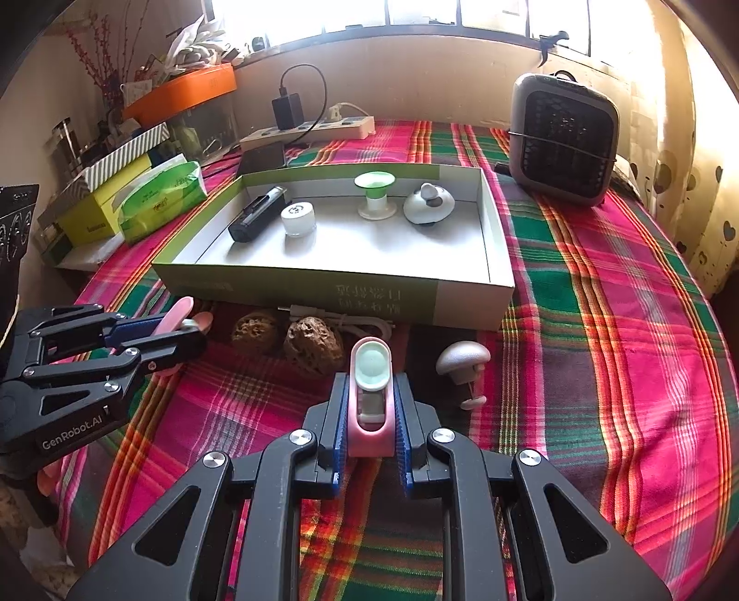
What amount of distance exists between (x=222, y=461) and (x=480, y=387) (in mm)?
116

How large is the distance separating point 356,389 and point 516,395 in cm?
7.9

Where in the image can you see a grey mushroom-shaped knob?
(462, 363)

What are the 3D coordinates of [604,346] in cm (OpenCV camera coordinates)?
(14.6, 2.2, 12.9)

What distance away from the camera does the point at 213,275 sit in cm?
16.1

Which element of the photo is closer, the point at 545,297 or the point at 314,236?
the point at 545,297

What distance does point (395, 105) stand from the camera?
47.5cm

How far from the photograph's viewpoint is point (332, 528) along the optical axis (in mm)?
93

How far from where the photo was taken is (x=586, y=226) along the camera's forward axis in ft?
0.681

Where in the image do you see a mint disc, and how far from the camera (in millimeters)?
(373, 365), 116 millimeters

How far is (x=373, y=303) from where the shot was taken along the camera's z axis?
5.78 inches

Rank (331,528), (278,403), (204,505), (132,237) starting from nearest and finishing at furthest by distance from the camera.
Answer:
(204,505), (331,528), (278,403), (132,237)

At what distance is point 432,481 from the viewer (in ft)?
0.215

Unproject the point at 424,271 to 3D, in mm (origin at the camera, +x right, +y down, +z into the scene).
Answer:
(37, -25, 181)

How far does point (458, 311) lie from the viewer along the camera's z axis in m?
0.138

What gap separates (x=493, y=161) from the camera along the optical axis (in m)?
0.311

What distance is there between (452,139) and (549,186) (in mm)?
214

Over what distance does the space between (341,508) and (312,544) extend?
22 millimetres

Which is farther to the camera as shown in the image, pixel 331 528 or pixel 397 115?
pixel 397 115
